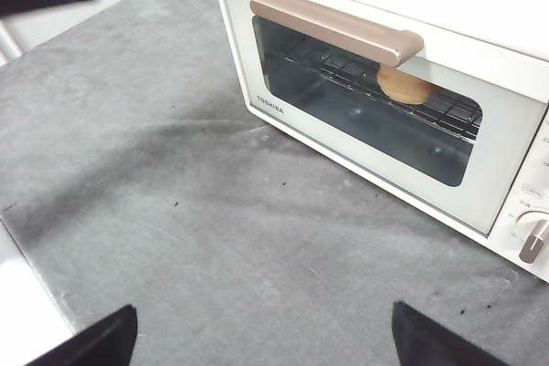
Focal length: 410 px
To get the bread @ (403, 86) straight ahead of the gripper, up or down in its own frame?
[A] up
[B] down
A
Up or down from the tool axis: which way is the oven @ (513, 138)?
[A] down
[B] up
B
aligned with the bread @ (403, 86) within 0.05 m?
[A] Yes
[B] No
B
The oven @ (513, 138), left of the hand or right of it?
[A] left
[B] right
B
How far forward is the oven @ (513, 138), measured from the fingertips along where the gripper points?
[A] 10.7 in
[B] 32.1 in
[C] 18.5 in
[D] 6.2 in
D
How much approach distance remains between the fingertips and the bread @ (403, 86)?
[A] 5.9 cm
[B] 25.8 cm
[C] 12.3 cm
B
